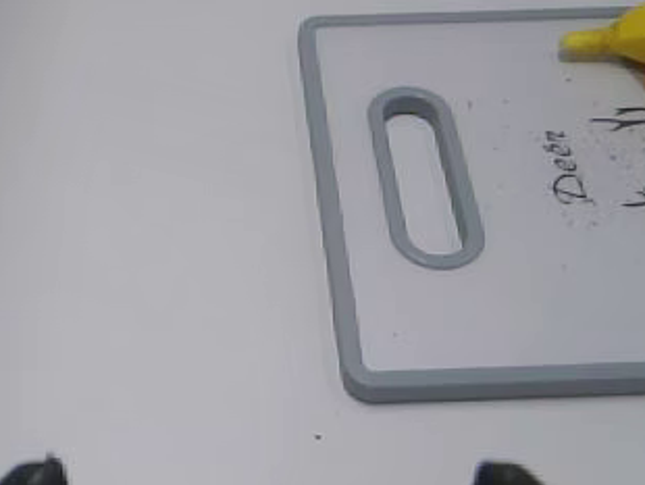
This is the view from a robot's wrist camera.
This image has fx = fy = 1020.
> The point at <360, 327> — depth?
Approx. 40.8 centimeters.
> Range to the board near <329, 215>?
Approx. 44.5 centimeters.
> The point at <82, 115> to the board near <329, 215>, how far?
Approx. 13.3 centimeters.
> Say the depth of the point at <80, 13>.
Approx. 53.3 centimeters.
> Report the depth value at the point at <635, 144>.
Approx. 48.4 centimeters.
> From where this photo was taken, how far away is the point at <573, 396>?
Approx. 40.1 centimeters.
> How far off is the point at <82, 115> from whoever took this picture?
Approx. 48.3 centimeters.
